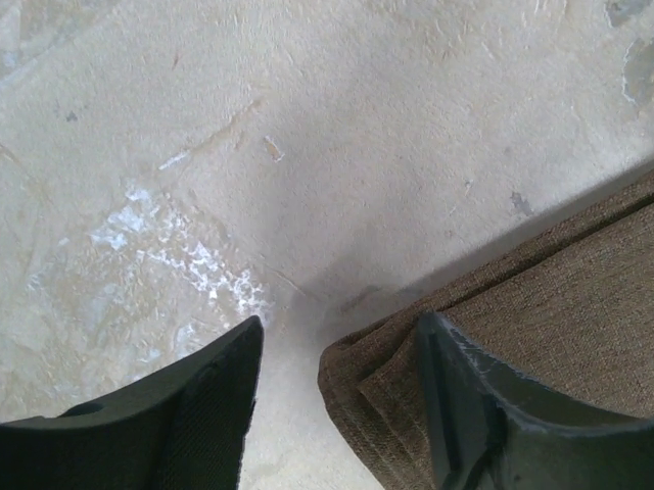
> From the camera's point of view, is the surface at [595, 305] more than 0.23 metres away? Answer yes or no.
no
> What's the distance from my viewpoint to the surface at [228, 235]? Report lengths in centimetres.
It's 16.8 centimetres away.
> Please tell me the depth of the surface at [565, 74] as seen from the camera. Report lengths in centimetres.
Estimated at 14.5 centimetres.
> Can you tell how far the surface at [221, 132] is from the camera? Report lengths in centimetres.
It's roughly 16.1 centimetres from the lens.
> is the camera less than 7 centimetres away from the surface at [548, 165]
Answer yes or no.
no
